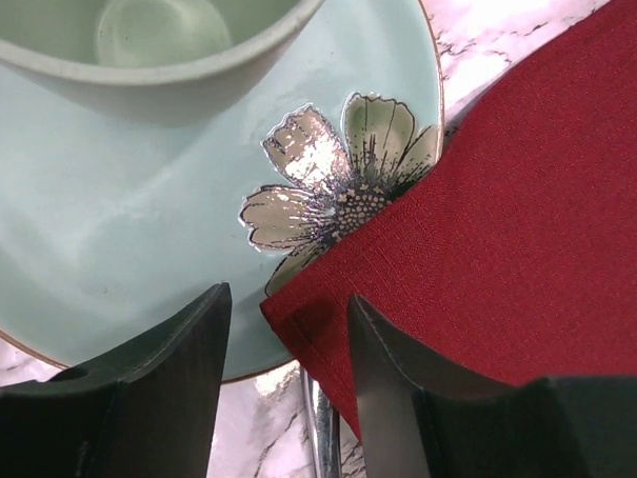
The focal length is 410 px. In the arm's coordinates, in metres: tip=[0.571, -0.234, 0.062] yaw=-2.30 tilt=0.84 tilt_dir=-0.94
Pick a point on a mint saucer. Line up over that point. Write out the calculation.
Mint saucer: pixel (101, 225)
Going straight down, the gripper lands at: (280, 298)
Offset right in the image: about -0.065 m
Offset up in the image: about 0.029 m
Image right, in the arm's axes = (cos(yaw), sin(yaw)) = (cos(-2.30), sin(-2.30)) = (-0.666, -0.746)
Image up, in the arm's axes = (-sin(yaw), cos(yaw)) = (0.746, -0.666)
Move = offset right * image right + offset up * image up = -0.065 * (-0.666, -0.746) + 0.029 * (0.746, -0.666) = (0.065, 0.029) m
Goal = tip + move = (0.571, -0.234) + (0.065, 0.029) = (0.636, -0.205) m
Distance to move = sqrt(0.065^2 + 0.029^2) = 0.071 m
Lined up before moving (within 0.02 m)? 0.071 >= 0.02, so no
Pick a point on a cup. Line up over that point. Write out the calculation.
Cup: pixel (142, 36)
Going straight down, the gripper lands at: (280, 298)
Offset right in the image: about -0.048 m
Offset up in the image: about 0.098 m
Image right, in the arm's axes = (cos(yaw), sin(yaw)) = (cos(-2.30), sin(-2.30)) = (-0.666, -0.746)
Image up, in the arm's axes = (-sin(yaw), cos(yaw)) = (0.746, -0.666)
Move = offset right * image right + offset up * image up = -0.048 * (-0.666, -0.746) + 0.098 * (0.746, -0.666) = (0.105, -0.029) m
Goal = tip + move = (0.571, -0.234) + (0.105, -0.029) = (0.676, -0.263) m
Distance to move = sqrt(0.105^2 + (-0.029)^2) = 0.109 m
Lined up before moving (within 0.02 m)? 0.109 >= 0.02, so no
